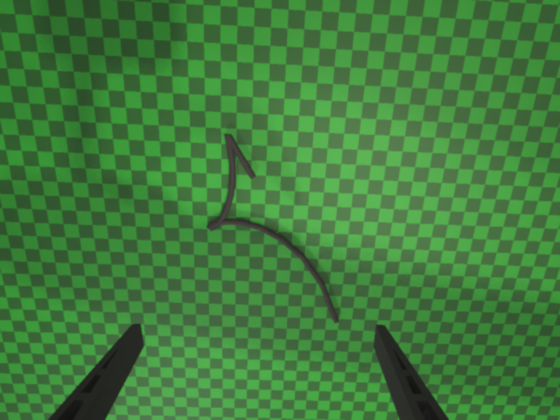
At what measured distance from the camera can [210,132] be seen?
0.758 ft

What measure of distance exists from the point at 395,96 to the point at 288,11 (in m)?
0.09

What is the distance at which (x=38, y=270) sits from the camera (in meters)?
0.26

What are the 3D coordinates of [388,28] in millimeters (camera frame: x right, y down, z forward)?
(67, -112, 214)

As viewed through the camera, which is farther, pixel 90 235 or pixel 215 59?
pixel 90 235

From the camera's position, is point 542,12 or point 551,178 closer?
point 542,12

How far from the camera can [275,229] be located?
252mm

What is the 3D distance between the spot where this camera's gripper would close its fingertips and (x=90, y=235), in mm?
161

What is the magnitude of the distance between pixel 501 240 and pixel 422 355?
0.11 meters

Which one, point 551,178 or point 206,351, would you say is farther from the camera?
point 206,351

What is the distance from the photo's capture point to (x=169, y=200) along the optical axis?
24.4 centimetres

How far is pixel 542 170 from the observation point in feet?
0.79

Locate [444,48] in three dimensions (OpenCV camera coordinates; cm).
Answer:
(10.4, -10.1, 21.8)

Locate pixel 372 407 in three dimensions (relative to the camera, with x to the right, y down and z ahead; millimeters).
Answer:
(80, 172, 302)

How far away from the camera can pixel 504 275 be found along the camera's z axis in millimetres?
266

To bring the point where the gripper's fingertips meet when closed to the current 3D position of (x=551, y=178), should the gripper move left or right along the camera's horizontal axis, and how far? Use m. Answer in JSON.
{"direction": "right", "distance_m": 0.201}

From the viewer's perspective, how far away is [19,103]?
0.734 feet

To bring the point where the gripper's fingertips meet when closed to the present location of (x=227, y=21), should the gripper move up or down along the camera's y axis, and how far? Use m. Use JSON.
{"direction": "up", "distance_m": 0.174}

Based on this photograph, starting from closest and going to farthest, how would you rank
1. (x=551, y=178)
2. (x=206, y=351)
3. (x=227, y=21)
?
1. (x=227, y=21)
2. (x=551, y=178)
3. (x=206, y=351)

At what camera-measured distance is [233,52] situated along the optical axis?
21.7cm

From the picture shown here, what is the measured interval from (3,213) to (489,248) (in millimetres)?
353

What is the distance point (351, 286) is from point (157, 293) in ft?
0.49

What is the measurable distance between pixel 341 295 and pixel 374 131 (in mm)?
125

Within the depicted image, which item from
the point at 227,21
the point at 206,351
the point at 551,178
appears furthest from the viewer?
the point at 206,351

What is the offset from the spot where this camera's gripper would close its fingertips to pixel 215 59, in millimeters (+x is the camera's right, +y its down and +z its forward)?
(-30, -153, 56)

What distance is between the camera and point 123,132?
0.755 feet

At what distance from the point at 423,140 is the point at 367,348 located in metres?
0.17
